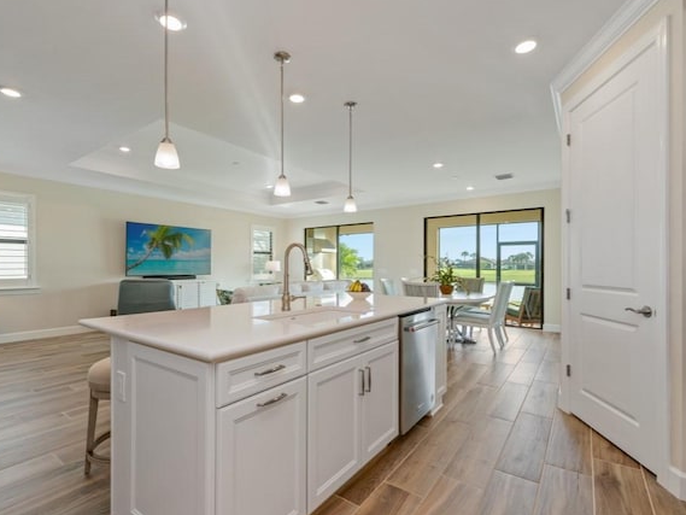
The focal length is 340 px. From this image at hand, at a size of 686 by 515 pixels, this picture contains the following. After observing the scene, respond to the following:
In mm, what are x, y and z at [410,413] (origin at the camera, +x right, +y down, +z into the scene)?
(460, 1074, 2321)

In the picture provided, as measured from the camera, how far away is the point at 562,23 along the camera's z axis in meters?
2.13

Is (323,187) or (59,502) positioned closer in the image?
(59,502)

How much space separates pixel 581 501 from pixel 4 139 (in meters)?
6.15

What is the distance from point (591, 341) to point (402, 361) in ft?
4.57

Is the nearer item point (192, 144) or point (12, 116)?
point (12, 116)

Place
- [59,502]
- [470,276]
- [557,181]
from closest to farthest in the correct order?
1. [59,502]
2. [557,181]
3. [470,276]

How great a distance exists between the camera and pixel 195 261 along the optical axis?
7172 millimetres

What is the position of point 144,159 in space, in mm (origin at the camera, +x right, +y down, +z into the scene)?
(-3135, -1526, 5256)

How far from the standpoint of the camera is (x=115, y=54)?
230 centimetres

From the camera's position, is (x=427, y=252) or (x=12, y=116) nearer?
(x=12, y=116)

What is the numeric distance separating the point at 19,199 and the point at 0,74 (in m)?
3.44

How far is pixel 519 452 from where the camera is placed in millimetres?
2163

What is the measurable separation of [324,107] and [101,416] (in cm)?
318

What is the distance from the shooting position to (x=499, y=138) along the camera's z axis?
3996 mm

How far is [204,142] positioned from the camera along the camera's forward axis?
449cm

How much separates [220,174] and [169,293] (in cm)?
312

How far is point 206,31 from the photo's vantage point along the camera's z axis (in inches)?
82.6

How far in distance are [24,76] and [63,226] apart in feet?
12.1

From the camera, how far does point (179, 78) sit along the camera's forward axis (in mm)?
2592

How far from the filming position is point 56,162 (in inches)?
186

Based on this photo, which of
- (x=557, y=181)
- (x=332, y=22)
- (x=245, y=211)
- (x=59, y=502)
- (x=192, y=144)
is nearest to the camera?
(x=59, y=502)

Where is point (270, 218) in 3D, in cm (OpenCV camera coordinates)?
(-198, -103, 916)
